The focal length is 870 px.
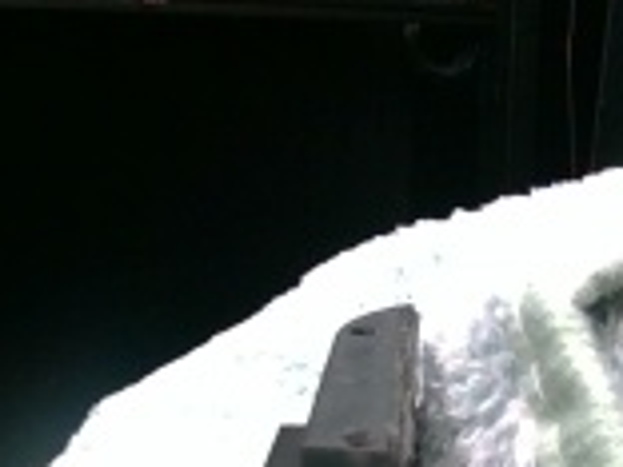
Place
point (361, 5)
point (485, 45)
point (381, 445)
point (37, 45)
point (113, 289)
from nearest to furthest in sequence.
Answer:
1. point (381, 445)
2. point (37, 45)
3. point (113, 289)
4. point (361, 5)
5. point (485, 45)

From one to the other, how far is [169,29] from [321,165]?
345 mm

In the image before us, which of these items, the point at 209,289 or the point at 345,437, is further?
the point at 209,289

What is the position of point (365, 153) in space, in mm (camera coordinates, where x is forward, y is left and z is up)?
(1523, -99, 135)

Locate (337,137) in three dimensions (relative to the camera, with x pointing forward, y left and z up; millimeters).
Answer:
(1475, -49, 156)

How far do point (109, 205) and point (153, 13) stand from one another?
260 millimetres

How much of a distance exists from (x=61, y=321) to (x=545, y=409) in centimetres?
119.7

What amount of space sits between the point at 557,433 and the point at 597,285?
0.017 m

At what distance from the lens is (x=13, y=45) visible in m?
1.127

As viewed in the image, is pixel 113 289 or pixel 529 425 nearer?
pixel 529 425

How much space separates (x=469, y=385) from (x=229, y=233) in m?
1.290

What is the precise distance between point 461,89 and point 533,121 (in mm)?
148

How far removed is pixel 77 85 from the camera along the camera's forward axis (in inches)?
46.51

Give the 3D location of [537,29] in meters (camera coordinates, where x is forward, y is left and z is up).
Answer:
(1.568, -0.411, 0.367)

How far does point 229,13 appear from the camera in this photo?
1275 millimetres

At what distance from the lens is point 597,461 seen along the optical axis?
78mm

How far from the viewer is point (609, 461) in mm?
77

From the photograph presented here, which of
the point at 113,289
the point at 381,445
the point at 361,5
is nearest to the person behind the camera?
the point at 381,445

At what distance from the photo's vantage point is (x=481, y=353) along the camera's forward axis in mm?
89

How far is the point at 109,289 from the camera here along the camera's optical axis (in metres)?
1.261

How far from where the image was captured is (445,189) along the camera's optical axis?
1649 mm

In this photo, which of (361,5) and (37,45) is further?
(361,5)

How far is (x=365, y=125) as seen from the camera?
1.509m
